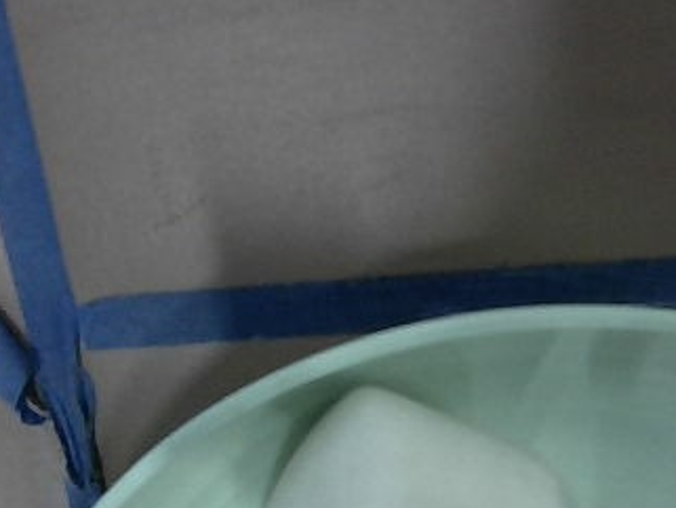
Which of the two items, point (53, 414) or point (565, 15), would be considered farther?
point (53, 414)

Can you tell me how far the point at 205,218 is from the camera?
166mm

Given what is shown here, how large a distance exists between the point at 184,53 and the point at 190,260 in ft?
0.112

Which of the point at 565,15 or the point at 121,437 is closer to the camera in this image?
the point at 565,15

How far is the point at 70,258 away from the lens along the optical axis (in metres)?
0.171

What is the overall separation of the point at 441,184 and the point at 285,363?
4.2 cm

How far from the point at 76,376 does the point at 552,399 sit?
3.32 inches

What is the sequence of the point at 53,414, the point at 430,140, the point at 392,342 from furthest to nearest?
the point at 53,414 → the point at 430,140 → the point at 392,342

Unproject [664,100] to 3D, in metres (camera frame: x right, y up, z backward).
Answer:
(0.051, 0.024, -0.152)

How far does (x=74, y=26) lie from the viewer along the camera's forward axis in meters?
0.160

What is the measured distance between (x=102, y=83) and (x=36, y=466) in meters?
0.073

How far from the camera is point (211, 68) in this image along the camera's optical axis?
0.159 m

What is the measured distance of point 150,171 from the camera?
6.49 inches

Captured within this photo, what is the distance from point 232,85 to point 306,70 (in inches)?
0.48

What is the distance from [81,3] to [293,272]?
54 millimetres

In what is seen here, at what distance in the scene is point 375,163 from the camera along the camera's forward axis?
6.30 inches

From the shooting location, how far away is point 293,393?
0.143 metres

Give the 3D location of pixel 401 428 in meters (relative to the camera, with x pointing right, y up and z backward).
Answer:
(0.010, -0.027, -0.149)

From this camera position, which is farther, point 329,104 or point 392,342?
point 329,104

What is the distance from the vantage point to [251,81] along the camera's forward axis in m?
0.159

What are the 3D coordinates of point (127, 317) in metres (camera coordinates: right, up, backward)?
(-0.037, -0.011, -0.172)

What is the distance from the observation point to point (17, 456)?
18.3cm

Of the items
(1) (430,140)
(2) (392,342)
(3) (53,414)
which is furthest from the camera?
(3) (53,414)
